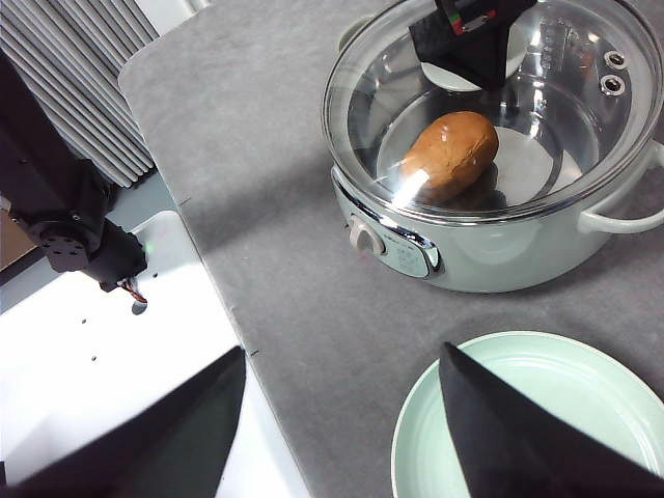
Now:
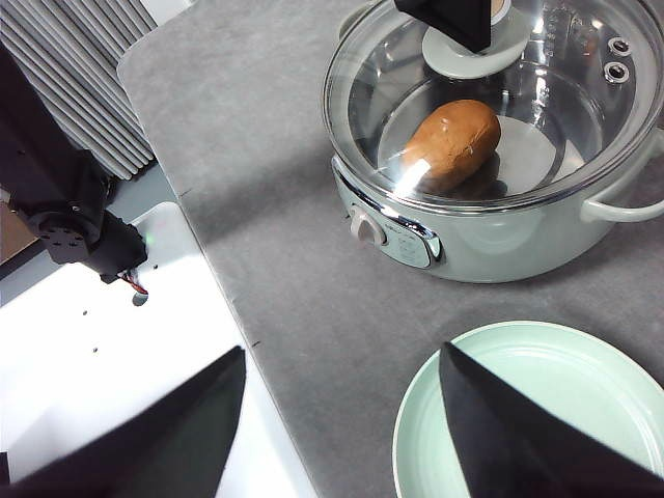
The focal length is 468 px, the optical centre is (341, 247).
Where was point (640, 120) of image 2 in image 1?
[636, 132]
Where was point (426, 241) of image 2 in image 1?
[425, 251]
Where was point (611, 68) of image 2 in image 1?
[607, 81]
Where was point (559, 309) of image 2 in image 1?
[557, 319]
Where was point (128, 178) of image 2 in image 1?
[127, 186]
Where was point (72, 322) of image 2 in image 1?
[70, 330]
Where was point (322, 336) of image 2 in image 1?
[321, 345]
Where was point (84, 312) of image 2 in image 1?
[83, 321]
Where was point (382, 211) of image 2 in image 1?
[381, 221]
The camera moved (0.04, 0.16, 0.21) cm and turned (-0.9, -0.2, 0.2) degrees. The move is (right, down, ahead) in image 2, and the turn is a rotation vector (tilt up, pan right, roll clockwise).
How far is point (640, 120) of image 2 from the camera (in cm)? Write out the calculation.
Same point in image 1: (636, 132)
Lens distortion: small
Without the rotation = (636, 132) rotated by (0.9, 0.2, -0.2) degrees = (639, 123)
Parallax in y = 123 − 120 = 3 px, too small to triangulate
Depth ≈ 29.9 cm
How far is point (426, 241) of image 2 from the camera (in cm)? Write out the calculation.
Same point in image 1: (425, 251)
Lens distortion: small
Without the rotation = (425, 251) rotated by (0.9, 0.2, -0.2) degrees = (427, 243)
Parallax in y = 243 − 241 = 2 px, too small to triangulate
Depth ≈ 34.4 cm
